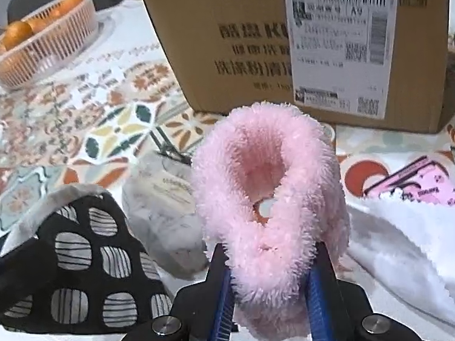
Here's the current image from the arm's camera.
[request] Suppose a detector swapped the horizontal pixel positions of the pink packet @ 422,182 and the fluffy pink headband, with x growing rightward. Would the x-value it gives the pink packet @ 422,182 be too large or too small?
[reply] Too small.
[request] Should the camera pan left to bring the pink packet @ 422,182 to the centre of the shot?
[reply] No.
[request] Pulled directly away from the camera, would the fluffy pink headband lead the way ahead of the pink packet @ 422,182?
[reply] No.
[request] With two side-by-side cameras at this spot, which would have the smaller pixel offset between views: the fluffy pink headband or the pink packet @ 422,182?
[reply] The pink packet.
